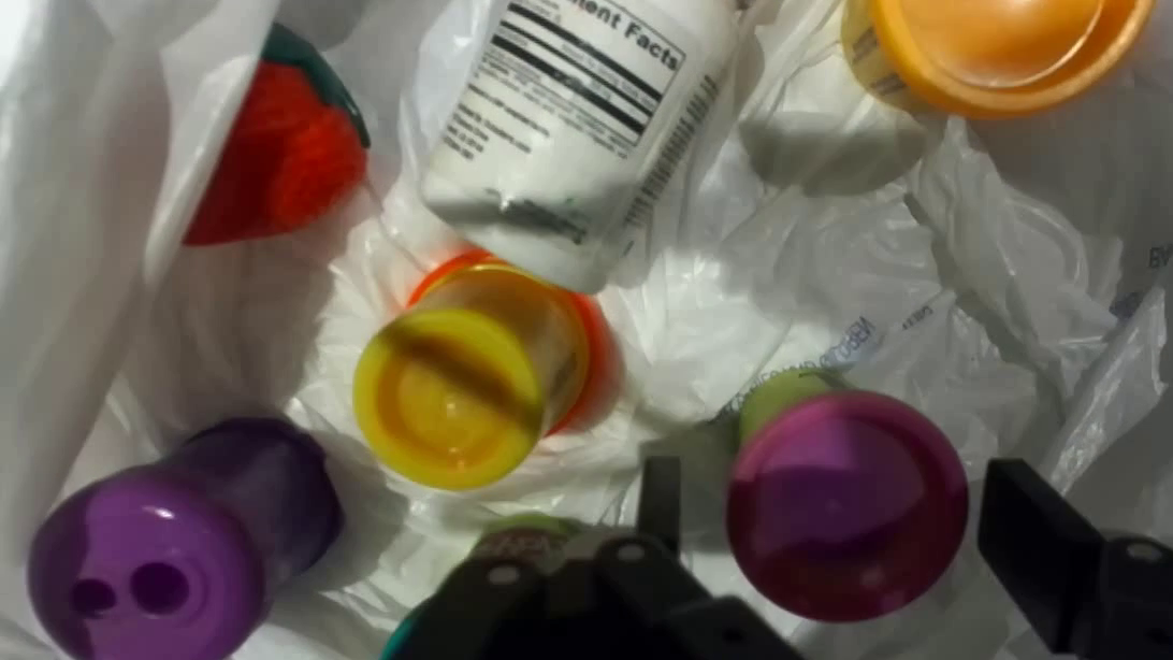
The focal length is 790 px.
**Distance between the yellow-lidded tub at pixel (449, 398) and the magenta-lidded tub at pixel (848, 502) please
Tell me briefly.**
I'd say 85 mm.

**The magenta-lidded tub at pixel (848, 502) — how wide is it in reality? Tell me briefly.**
Looks like 51 mm.

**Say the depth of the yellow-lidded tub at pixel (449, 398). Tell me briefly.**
Roughly 155 mm.

